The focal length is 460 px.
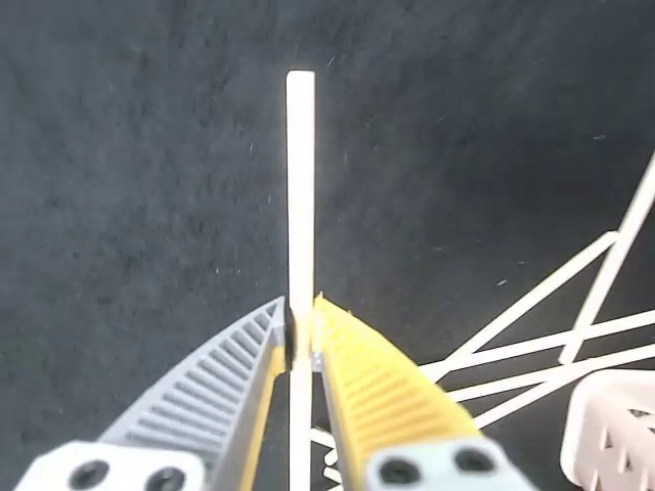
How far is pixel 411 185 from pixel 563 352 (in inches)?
4.75

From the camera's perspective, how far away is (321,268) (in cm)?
24.0

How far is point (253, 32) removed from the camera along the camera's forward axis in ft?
0.697

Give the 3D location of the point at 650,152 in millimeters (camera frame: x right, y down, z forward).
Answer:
(158, -41, 220)

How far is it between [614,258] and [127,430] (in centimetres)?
23.7

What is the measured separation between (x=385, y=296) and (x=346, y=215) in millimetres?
47

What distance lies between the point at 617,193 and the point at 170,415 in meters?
0.228

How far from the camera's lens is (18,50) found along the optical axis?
8.58 inches

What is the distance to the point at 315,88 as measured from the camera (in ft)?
0.715

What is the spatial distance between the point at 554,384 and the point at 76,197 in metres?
0.267

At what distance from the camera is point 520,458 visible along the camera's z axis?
10.31 inches

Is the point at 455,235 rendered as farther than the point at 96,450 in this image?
Yes

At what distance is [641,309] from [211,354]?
0.762 feet

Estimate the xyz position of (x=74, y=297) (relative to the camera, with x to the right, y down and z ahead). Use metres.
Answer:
(-0.129, 0.031, 0.248)

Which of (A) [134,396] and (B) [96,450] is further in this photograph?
(A) [134,396]

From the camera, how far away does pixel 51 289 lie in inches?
9.75

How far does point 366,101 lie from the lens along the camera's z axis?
0.716ft

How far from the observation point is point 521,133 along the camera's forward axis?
22.0cm

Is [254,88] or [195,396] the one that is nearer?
[195,396]

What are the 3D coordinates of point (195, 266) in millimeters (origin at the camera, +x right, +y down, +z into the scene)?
(-63, 14, 242)

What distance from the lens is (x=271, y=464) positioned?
270 mm
